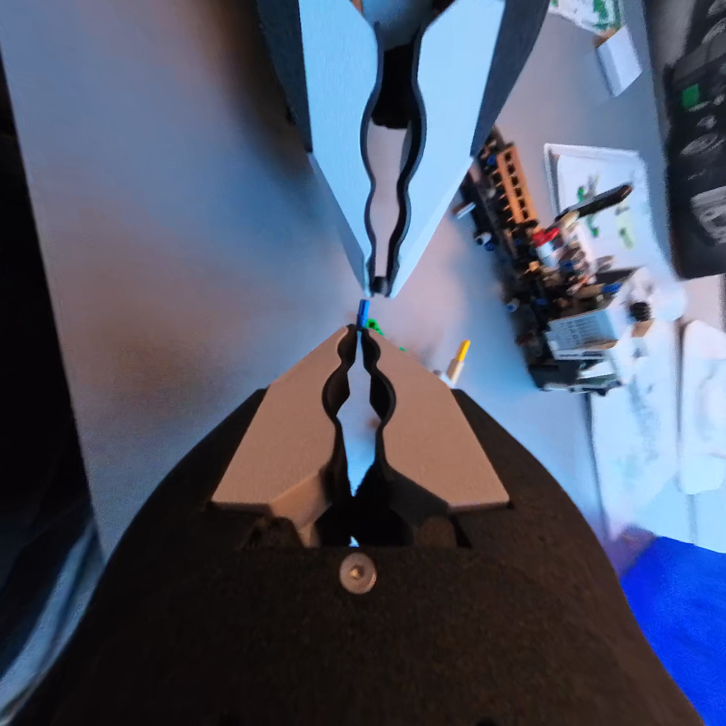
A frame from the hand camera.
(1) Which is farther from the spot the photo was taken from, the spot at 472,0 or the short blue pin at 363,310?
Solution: The short blue pin at 363,310.
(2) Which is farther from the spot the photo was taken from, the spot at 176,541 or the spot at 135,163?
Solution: The spot at 135,163.
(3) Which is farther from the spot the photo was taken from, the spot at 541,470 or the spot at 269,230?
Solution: The spot at 269,230.
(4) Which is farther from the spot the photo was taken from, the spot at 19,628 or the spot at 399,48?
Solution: The spot at 19,628.
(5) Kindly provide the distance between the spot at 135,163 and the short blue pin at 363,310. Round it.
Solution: 12 cm.
